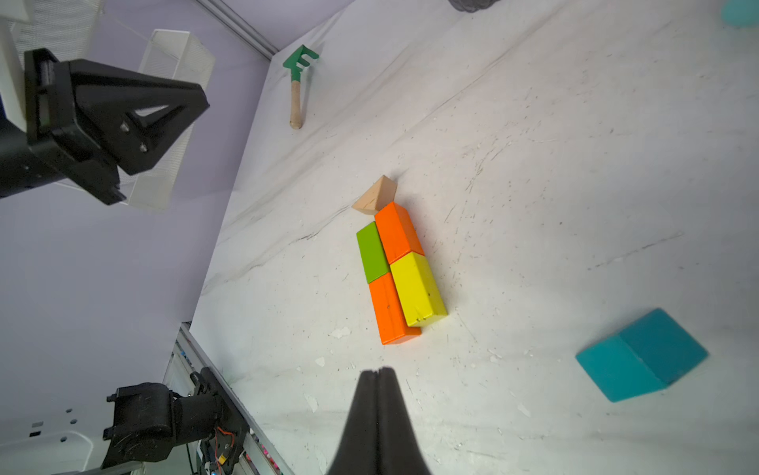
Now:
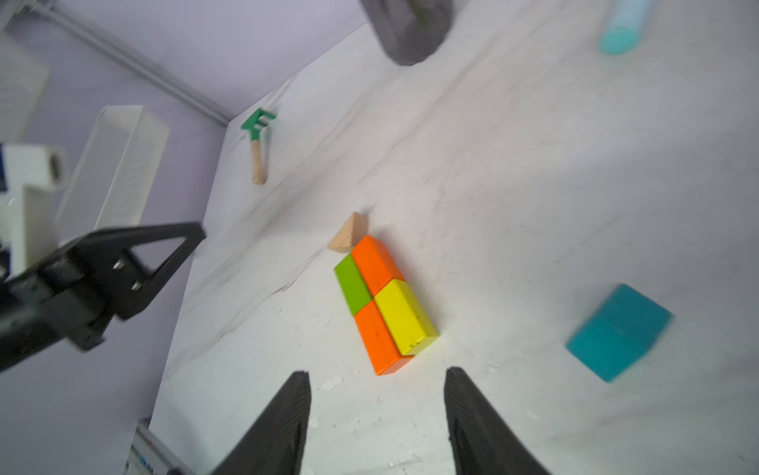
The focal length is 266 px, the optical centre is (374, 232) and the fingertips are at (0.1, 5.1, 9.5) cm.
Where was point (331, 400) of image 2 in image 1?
[339, 347]
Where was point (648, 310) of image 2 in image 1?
[679, 343]
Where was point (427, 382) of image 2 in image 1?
[428, 354]
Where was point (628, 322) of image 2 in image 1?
[651, 351]
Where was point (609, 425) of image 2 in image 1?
[601, 441]
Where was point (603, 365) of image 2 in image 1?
[611, 385]
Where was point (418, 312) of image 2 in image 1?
[430, 289]
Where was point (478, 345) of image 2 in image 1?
[485, 333]
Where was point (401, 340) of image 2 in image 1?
[409, 313]
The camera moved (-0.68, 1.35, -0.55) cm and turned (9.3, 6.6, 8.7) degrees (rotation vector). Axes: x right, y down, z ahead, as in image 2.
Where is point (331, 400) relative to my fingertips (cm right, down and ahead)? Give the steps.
Same point in image 1: (339, 347)
Lens distortion: small, but non-square pixels can throw off triangulation
Depth ≈ 30.2 cm
Right of the camera ≈ -4.9 cm
Down from the camera ≈ 17.9 cm
Offset = (right, down, depth) - fingertips = (-4.9, 17.9, 30.2) - (0.1, 5.1, 9.5) = (-5.0, 12.8, 20.7) cm
Between the fingers? no
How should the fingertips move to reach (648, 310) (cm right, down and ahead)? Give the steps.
Same point in image 1: (679, 343)
Lens distortion: small, but non-square pixels can throw off triangulation
Depth ≈ 17.1 cm
Right of the camera ≈ 17.6 cm
Down from the camera ≈ 4.8 cm
Offset = (right, down, depth) - fingertips = (17.6, 4.8, 17.1) - (0.1, 5.1, 9.5) = (17.5, -0.3, 7.6) cm
Between the fingers? no
